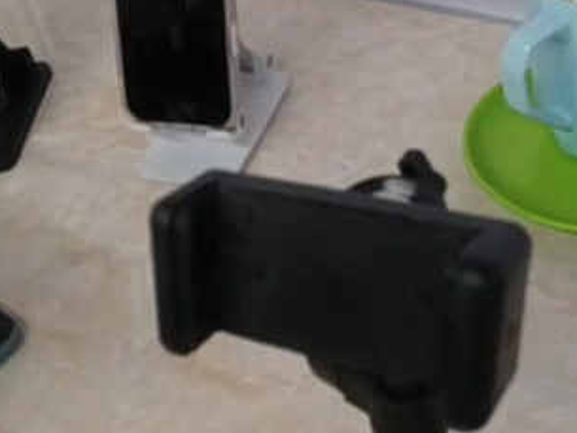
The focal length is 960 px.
[request] Tell me how far into the scene the surface at <108, 108> sits, measured from the camera. Tell me briefly.
[reply] Roughly 64.9 centimetres from the viewpoint.
[request] What's the distance from my viewpoint to the surface at <379, 324>? Answer in a sentence.
[reply] I'd estimate 18.6 centimetres.
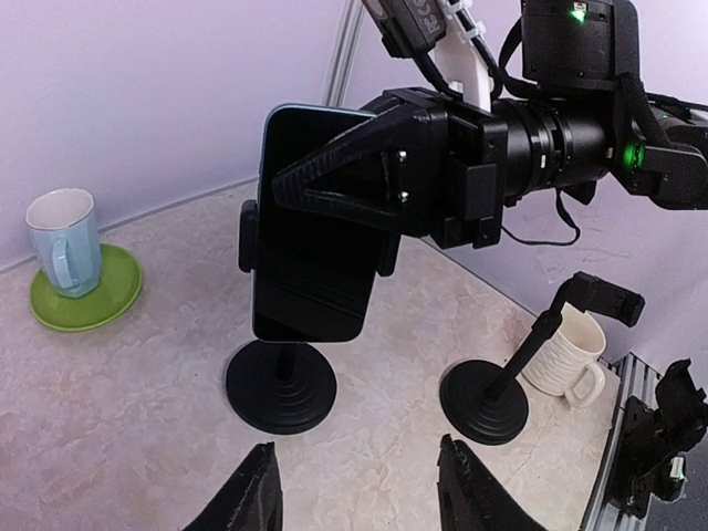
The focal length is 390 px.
[request] Tell me how far into the scene the surface at <578, 320> sits, measured from the camera. Tell me briefly.
[reply] Roughly 46.5 centimetres from the viewpoint.
[request] What's the distance from my viewpoint to the surface at <497, 501>? Answer in a sentence.
[reply] I'd estimate 6.3 centimetres.
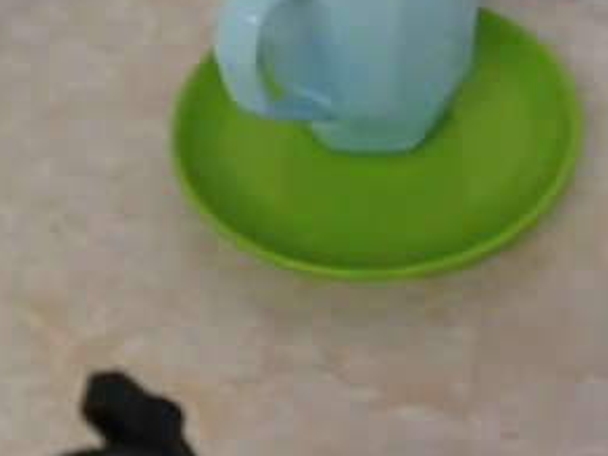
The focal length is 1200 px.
[request] Tell me how far into the scene the surface at <578, 177> sits, measured from the camera. Tell me briefly.
[reply] Roughly 43.6 centimetres from the viewpoint.
[request] What's the distance from my viewpoint to the surface at <200, 398>? Answer in a sentence.
[reply] I'd estimate 38.7 centimetres.
